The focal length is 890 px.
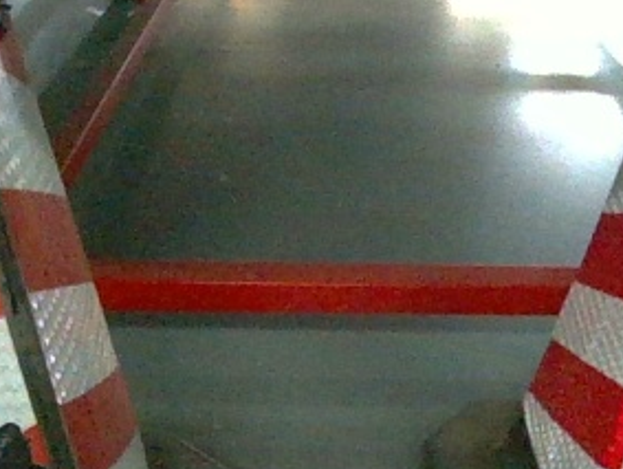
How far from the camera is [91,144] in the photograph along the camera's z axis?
1327 mm

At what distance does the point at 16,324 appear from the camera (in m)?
0.488

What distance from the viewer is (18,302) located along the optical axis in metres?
0.486

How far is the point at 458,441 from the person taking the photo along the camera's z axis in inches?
35.66

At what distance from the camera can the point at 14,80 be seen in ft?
1.686

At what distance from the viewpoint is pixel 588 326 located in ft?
2.284
